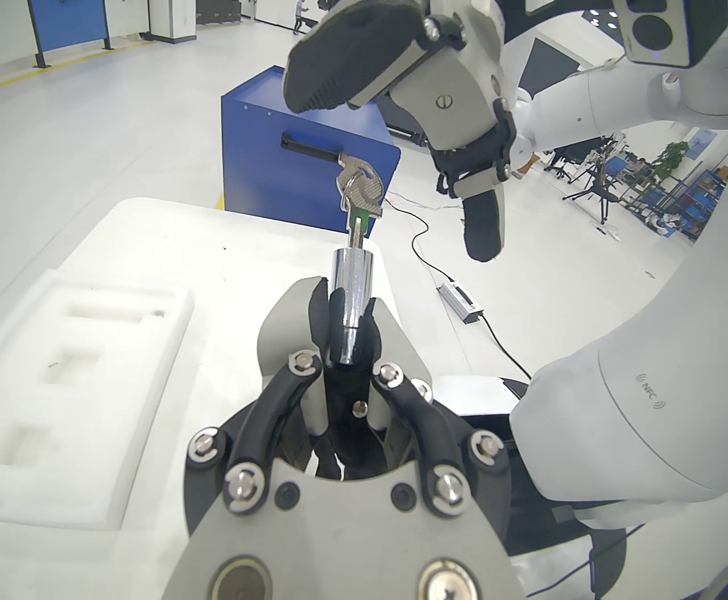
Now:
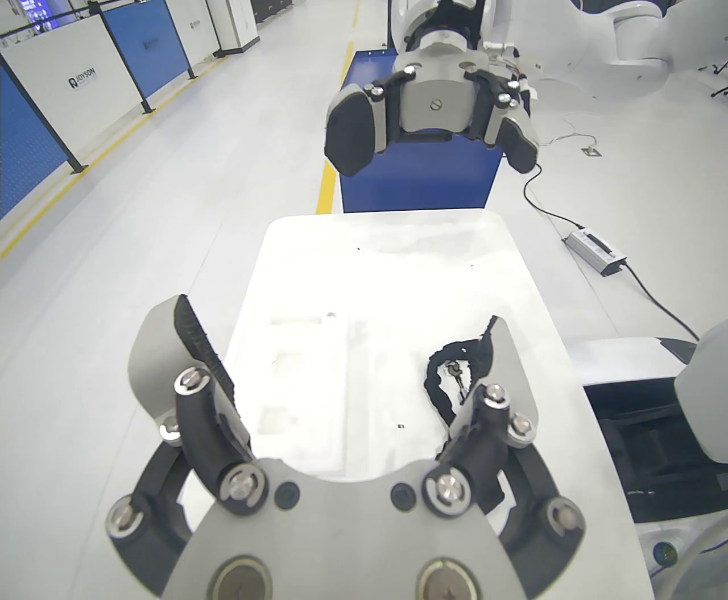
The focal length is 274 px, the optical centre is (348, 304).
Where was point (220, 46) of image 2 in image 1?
[150, 29]
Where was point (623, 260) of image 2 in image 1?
[481, 312]
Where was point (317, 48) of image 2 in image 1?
[253, 67]
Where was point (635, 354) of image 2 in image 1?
[482, 390]
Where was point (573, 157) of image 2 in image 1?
[453, 224]
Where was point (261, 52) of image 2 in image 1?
[195, 50]
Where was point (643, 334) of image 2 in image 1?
[490, 374]
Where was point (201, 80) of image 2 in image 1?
[117, 53]
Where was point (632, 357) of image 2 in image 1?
[480, 393]
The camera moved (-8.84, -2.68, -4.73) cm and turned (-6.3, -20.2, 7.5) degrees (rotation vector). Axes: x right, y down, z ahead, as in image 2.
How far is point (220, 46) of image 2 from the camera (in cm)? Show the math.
In image 1: (150, 29)
Lens distortion: too large to triangulate
Depth ≈ 472.8 cm
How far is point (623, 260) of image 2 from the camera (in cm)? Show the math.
In image 1: (481, 312)
Lens distortion: too large to triangulate
Depth ≈ 123.5 cm
